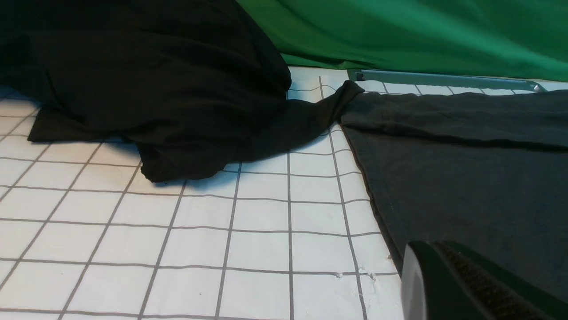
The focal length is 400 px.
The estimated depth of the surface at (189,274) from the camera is 11.0 inches.
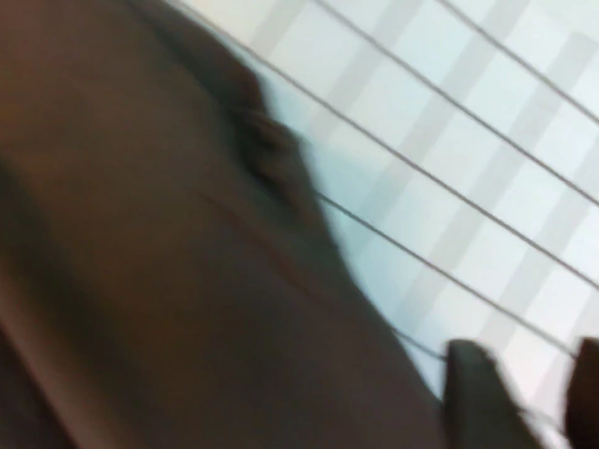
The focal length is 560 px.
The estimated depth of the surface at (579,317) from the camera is 11.3 inches.
